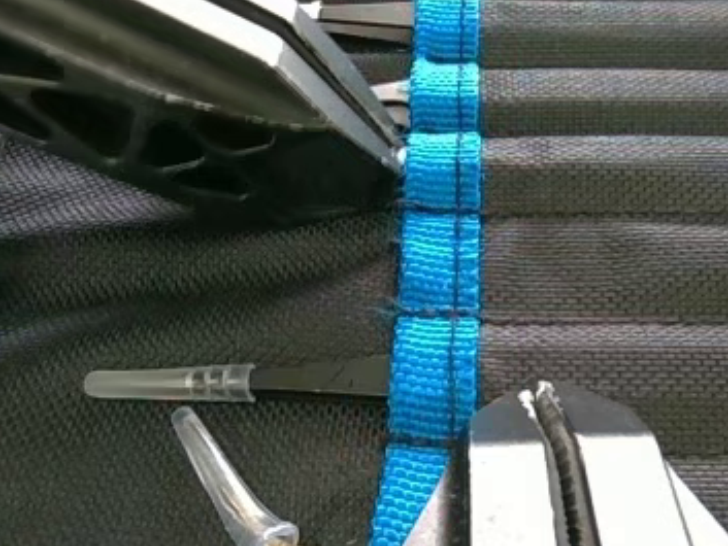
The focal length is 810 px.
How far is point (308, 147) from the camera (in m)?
0.11
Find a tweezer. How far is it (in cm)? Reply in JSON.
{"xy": [333, 378], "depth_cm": 11.4}
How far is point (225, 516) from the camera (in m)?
0.10
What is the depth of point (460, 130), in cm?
13.3
